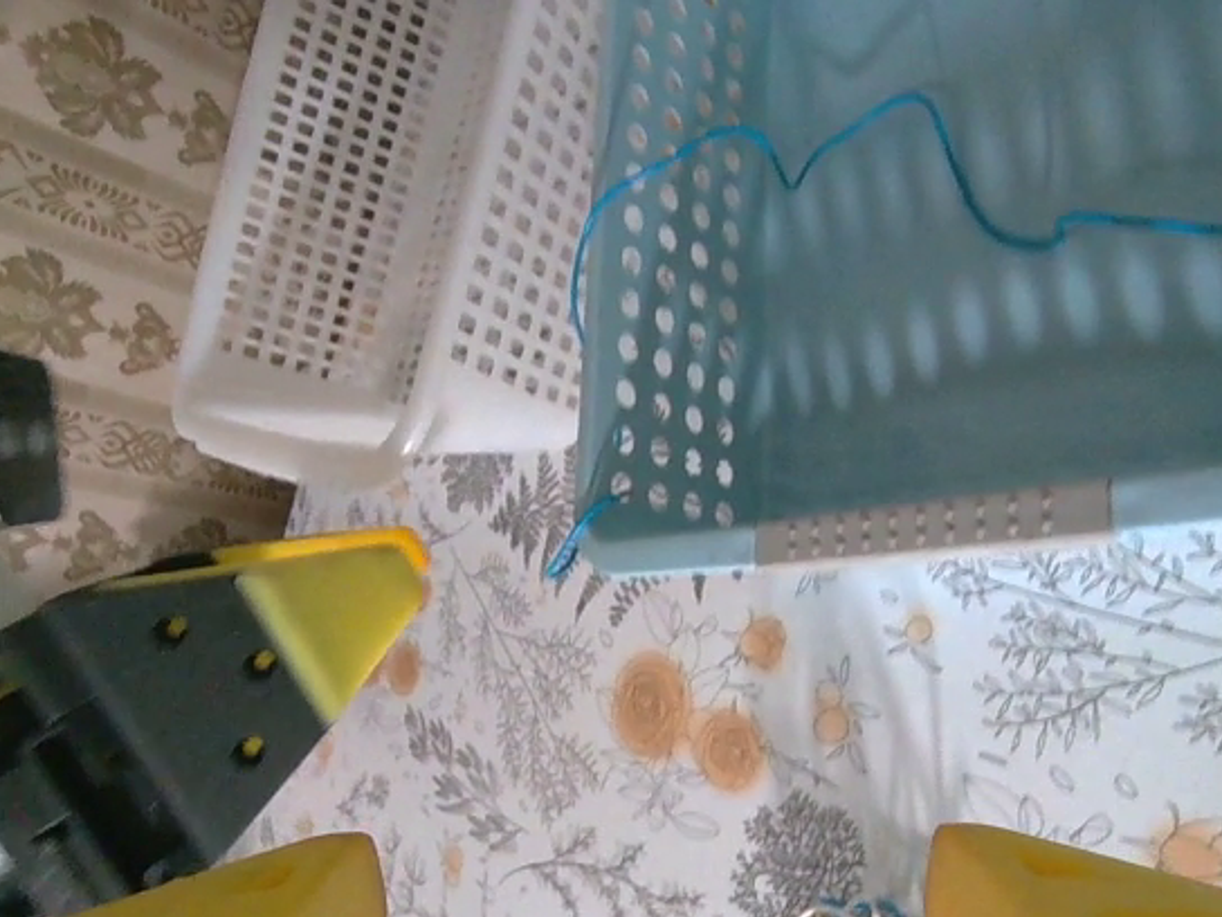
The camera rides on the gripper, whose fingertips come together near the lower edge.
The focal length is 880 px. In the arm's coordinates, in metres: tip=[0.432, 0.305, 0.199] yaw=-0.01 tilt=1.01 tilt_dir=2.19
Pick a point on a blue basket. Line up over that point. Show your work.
Blue basket: pixel (830, 371)
Where the gripper would land: (1140, 833)
Gap right in the image ≈ -0.069 m
Gap up in the image ≈ 0.151 m
Image right, in the arm's axes = (cos(yaw), sin(yaw)) = (cos(-0.01), sin(-0.01)) = (1.000, -0.010)
Image up, in the arm's axes = (-sin(yaw), cos(yaw)) = (0.010, 1.000)
Move = gap right × image right + gap up × image up = -0.069 × (1.000, -0.010) + 0.151 × (0.010, 1.000) = (-0.067, 0.152) m
New position = tip + move = (0.432, 0.305) + (-0.067, 0.152) = (0.365, 0.457) m
Length of the move = √((-0.067)² + 0.152²) = 0.166 m
Lined up already (within 0.02 m)? 0.166 ≥ 0.02, so no
